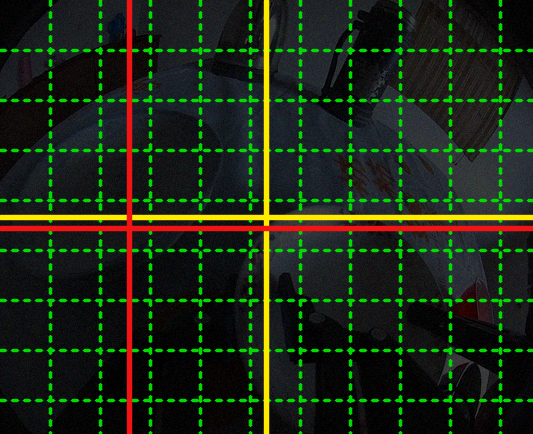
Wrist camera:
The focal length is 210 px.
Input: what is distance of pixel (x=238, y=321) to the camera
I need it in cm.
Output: 8.6
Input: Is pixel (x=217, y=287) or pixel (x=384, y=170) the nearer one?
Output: pixel (x=217, y=287)
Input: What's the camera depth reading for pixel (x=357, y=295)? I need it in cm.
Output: 14.5
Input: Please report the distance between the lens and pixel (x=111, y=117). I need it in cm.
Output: 14.2
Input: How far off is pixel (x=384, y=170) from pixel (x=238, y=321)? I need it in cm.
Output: 33.4
